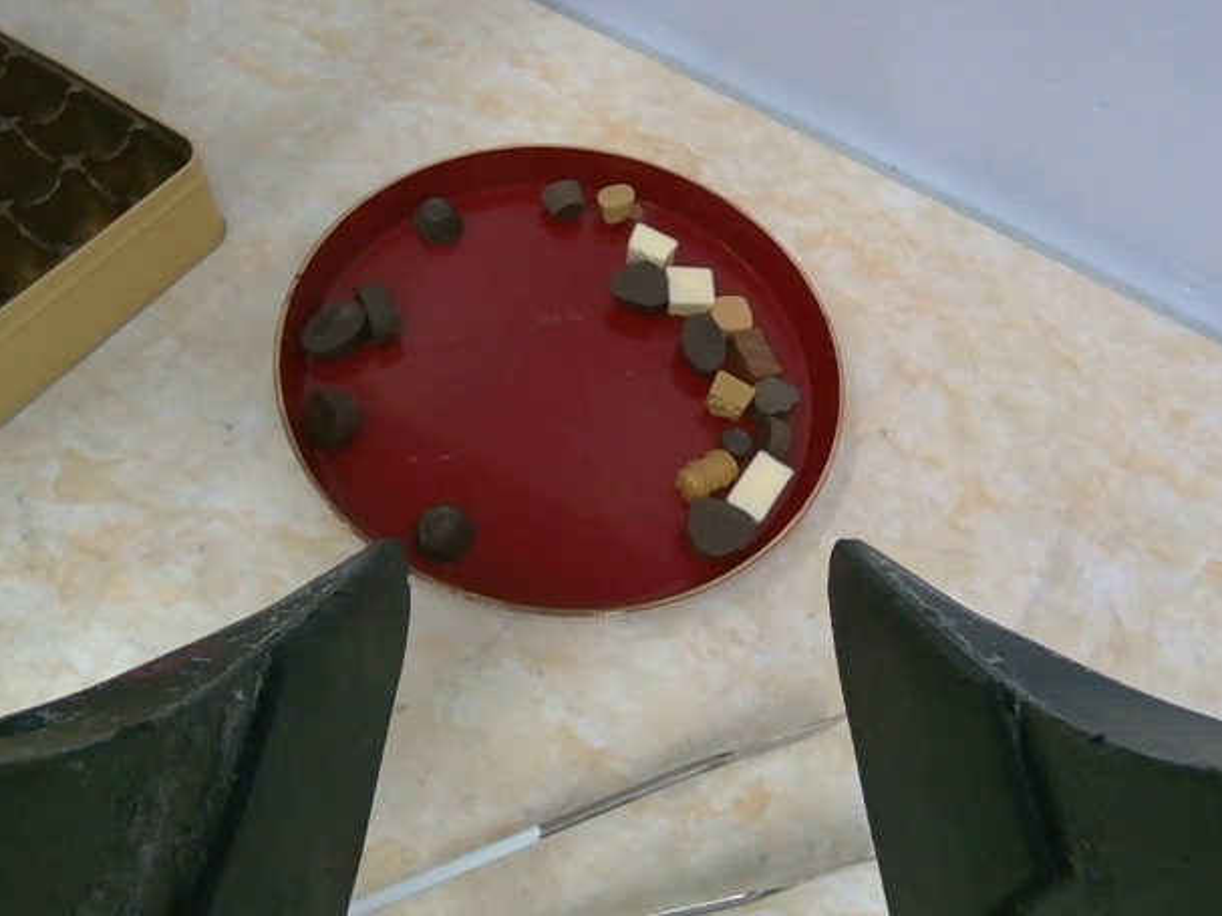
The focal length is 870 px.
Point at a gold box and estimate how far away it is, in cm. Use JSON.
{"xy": [5, 212], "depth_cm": 41.6}
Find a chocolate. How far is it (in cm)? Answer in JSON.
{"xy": [721, 528], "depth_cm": 43.4}
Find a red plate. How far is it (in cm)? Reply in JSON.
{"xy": [538, 421], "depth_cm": 46.9}
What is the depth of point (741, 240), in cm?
54.3
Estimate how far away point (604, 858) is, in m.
0.37
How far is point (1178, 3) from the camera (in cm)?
47.9
